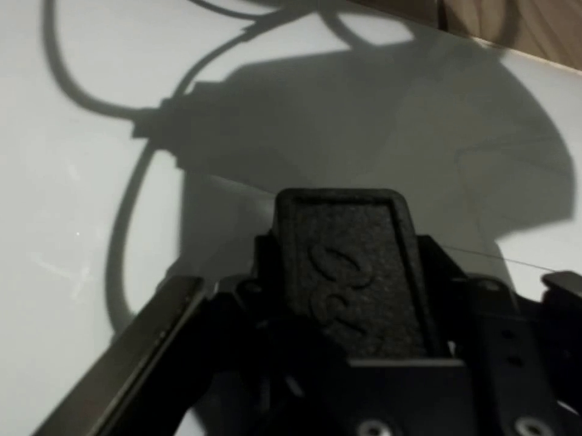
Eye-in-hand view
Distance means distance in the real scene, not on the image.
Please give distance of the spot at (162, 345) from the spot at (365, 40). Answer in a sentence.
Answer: Between the spot at (162, 345) and the spot at (365, 40), the distance is 32.1 cm.
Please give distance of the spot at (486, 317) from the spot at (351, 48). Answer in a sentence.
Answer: Between the spot at (486, 317) and the spot at (351, 48), the distance is 27.4 cm.
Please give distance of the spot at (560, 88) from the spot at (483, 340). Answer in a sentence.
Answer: Between the spot at (560, 88) and the spot at (483, 340), the distance is 38.1 cm.
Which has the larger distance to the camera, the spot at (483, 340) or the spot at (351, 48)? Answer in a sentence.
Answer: Of the spot at (483, 340) and the spot at (351, 48), the more distant from the viewpoint is the spot at (351, 48).
